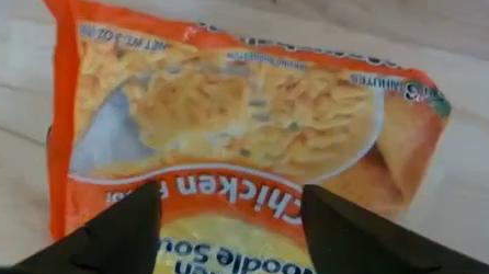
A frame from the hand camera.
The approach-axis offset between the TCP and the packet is 1.6 cm.
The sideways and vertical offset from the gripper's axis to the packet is 0.2 cm right and 2.1 cm up.
